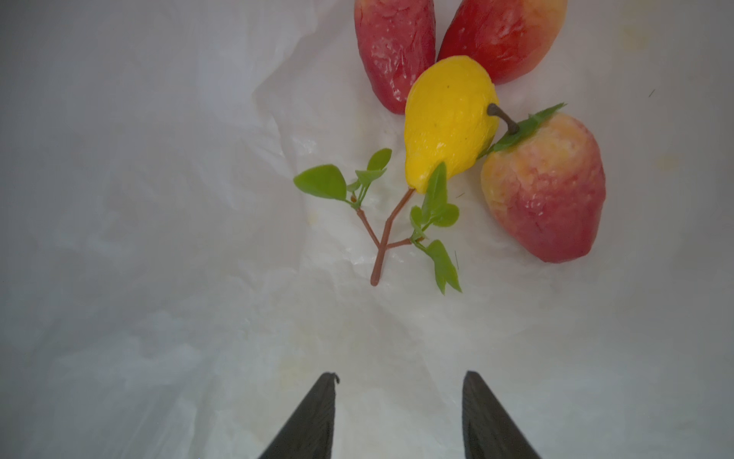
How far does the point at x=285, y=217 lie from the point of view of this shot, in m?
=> The point at x=285, y=217 sits about 0.194 meters away.
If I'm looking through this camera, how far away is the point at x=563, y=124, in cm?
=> 11.6 centimeters or so.
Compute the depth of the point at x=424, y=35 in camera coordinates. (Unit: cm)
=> About 14.7 centimeters.
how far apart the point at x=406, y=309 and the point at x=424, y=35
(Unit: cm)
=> Around 15.5 centimeters.
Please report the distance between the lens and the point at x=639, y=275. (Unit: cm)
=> Depth: 14.3 centimeters.
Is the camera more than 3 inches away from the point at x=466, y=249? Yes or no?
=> Yes.
